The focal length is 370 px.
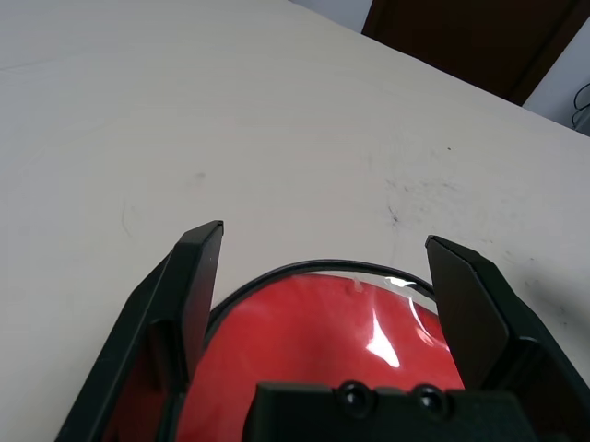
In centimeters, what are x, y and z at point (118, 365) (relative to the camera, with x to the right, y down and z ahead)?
(-3.2, 2.6, 6.6)

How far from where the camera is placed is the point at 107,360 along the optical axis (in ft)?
0.22

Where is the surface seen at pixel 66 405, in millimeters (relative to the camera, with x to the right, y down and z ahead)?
(-110, 88, 174)

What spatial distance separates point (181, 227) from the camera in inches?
10.47

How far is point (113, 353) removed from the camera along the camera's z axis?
6.9 cm

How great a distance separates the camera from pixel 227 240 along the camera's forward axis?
10.63 inches

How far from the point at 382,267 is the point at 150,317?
0.22 m

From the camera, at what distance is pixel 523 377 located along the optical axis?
0.08m

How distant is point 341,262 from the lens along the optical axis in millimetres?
270

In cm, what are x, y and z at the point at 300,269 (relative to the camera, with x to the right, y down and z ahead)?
(0.3, 3.3, 25.8)

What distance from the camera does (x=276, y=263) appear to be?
0.26m

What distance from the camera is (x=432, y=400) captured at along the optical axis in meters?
0.06

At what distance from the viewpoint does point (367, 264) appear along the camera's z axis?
0.27m
